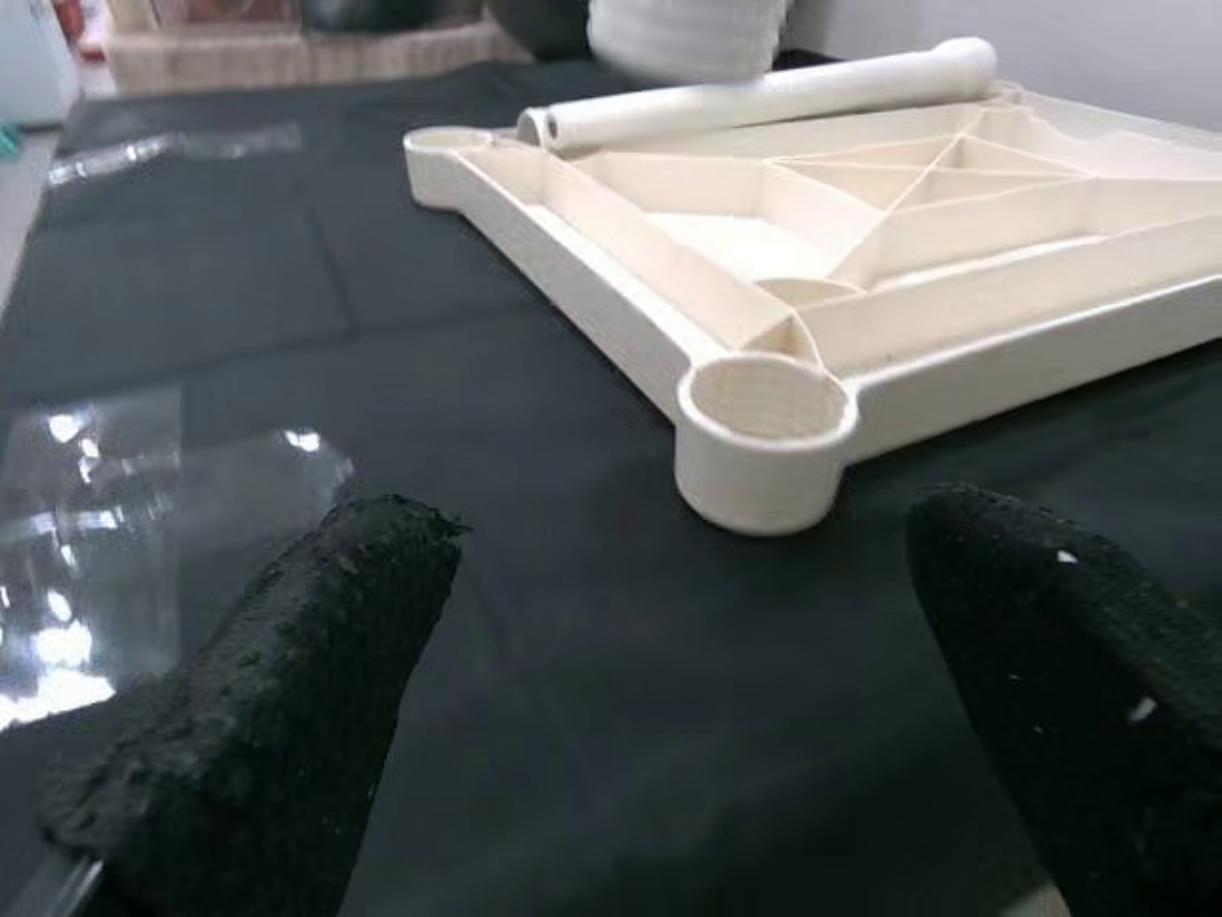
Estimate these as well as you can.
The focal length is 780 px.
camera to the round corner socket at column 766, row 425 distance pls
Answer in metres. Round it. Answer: 0.25 metres.
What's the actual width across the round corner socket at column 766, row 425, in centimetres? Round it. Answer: 5 centimetres.
